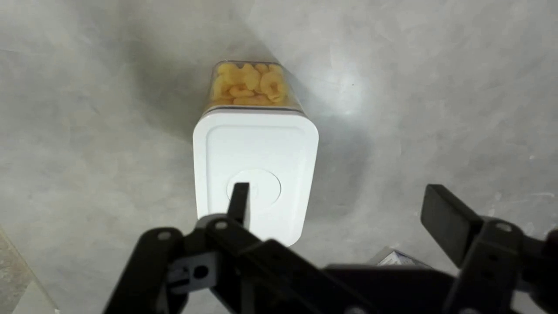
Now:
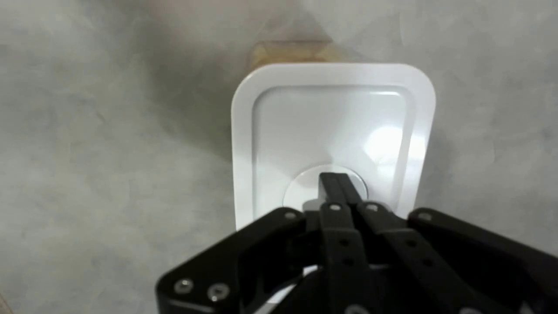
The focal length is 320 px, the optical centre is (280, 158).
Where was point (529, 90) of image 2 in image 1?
[427, 103]
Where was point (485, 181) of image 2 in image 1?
[395, 167]
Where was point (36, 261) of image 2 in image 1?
[40, 216]
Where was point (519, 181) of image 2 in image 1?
[421, 168]
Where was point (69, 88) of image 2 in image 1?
[70, 87]
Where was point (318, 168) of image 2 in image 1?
[248, 171]
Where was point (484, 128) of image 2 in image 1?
[394, 130]
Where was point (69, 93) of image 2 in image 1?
[70, 91]
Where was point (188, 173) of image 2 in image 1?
[165, 153]
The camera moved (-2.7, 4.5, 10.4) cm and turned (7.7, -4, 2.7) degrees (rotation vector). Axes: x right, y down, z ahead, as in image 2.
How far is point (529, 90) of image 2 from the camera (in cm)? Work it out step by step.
In image 1: (427, 103)
Lens distortion: small
Without the rotation = (427, 103) rotated by (-7.7, 4, -2.7) degrees = (451, 138)
Parallax in x = 451 - 529 = -78 px
Pixels from centre = 451 - 280 = 171 px
Depth = (focal length * move right - pixels from centre * move ahead) / parallax = (320 * (-2.7) - 171 * 10.4) / (-78) = (-864 - 1778.4) / (-78) = -2642.4 / (-78) = 33.9 cm
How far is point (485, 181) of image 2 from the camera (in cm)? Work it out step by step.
In image 1: (395, 167)
Lens distortion: small
Without the rotation = (395, 167) rotated by (-7.7, 4, -2.7) degrees = (424, 205)
Parallax in x = 424 - 485 = -61 px
Pixels from centre = 424 - 280 = 144 px
Depth = (focal length * move right - pixels from centre * move ahead) / parallax = (320 * (-2.7) - 144 * 10.4) / (-61) = (-864 - 1497.6) / (-61) = -2361.6 / (-61) = 38.7 cm
